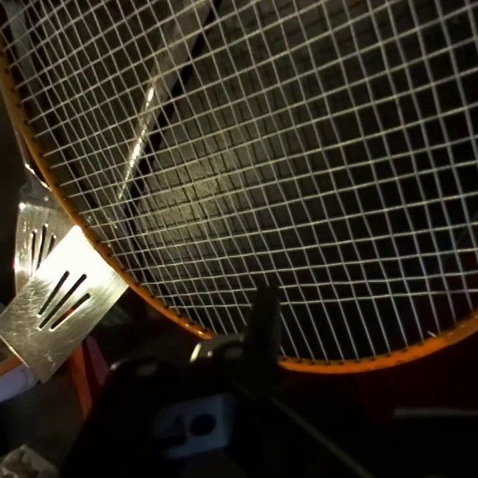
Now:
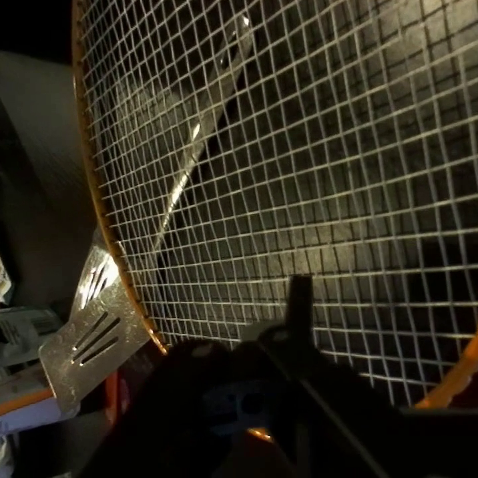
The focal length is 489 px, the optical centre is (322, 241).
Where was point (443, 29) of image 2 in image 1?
out of view
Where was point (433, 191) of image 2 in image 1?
[457, 101]
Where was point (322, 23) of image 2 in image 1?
out of view
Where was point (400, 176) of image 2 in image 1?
[422, 90]
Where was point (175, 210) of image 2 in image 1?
[143, 152]
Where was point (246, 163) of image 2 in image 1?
[234, 93]
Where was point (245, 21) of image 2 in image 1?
out of view
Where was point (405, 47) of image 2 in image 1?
out of view
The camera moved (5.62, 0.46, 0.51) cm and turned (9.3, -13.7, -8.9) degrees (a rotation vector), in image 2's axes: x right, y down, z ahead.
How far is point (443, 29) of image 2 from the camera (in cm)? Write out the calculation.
Same point in image 1: out of view, so can't triangulate
Estimated depth ≈ 14.0 cm
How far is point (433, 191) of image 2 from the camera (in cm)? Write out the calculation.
Same point in image 1: (457, 101)
Lens distortion: small
With the camera's turn undone = (457, 101) rotated by (-9.3, 13.7, 8.9) degrees = (604, 207)
Parallax in x = 604 - 433 = 171 px
Pixels from centre = 604 - 322 = 282 px
Depth = (focal length * move right - pixels from centre * move ahead) / parallax = (489 * 5.62 - 282 * 0.51) / 171 = (2748.18 - 143.82) / 171 = 2604.36 / 171 = 15.2 cm
